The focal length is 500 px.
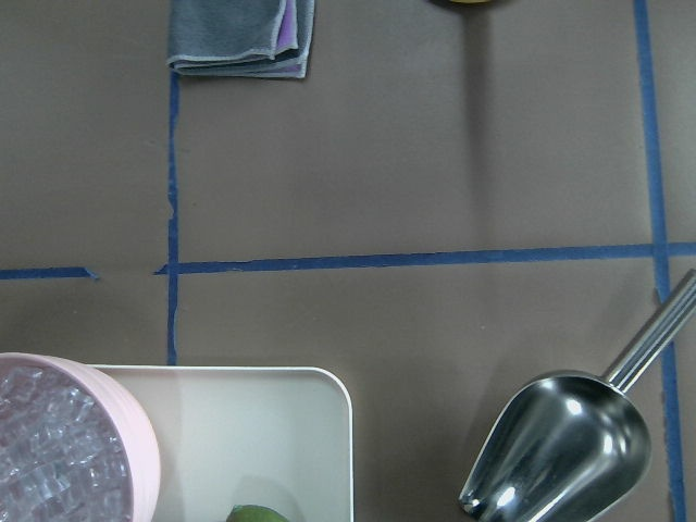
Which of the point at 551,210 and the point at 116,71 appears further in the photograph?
the point at 116,71

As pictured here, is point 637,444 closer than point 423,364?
Yes

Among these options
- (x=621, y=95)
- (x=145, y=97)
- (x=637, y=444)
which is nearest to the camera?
(x=637, y=444)

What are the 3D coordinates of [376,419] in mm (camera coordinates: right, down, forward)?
(23, 132, 415)

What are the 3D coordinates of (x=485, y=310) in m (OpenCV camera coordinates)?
(0.110, 0.041, 0.405)

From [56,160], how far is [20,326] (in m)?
0.165

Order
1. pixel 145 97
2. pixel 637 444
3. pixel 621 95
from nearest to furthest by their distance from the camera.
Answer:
pixel 637 444
pixel 621 95
pixel 145 97

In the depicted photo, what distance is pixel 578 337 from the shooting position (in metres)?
0.391

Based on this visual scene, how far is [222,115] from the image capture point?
0.461m

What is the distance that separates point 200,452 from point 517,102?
0.400m

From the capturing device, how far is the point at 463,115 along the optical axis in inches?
16.51

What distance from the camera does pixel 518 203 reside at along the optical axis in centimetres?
40.6

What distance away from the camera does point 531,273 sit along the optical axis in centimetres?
40.1

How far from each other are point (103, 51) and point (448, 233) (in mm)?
376

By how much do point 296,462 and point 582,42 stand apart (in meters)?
0.417

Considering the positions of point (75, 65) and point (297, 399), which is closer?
point (297, 399)

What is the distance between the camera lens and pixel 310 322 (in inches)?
16.99

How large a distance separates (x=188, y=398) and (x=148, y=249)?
14.1cm

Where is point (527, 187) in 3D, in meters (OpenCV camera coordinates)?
(0.144, -0.058, 0.406)

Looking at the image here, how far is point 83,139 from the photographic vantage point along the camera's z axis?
1.595 ft

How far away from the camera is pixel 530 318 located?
15.69 inches

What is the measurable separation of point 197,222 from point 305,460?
0.229 metres

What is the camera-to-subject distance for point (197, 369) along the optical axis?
1.457 ft
